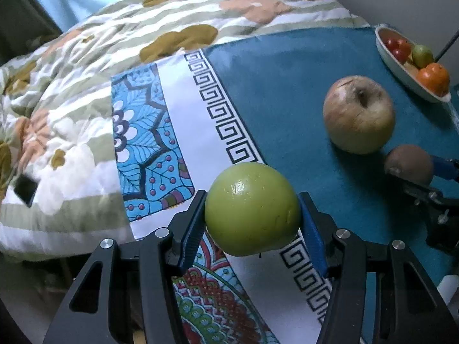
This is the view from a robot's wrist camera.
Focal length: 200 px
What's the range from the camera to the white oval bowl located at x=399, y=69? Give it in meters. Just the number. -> 0.231
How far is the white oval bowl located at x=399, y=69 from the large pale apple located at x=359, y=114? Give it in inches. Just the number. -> 7.7
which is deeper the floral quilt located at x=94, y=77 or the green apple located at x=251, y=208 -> floral quilt
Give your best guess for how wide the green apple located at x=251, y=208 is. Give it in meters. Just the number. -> 0.049
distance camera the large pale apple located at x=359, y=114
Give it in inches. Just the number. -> 5.5
